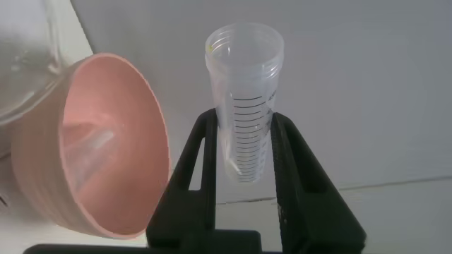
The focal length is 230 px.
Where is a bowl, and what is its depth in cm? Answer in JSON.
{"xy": [106, 147], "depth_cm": 23.3}
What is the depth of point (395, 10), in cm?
24.5
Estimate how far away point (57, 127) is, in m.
0.13
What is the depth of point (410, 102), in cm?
29.0
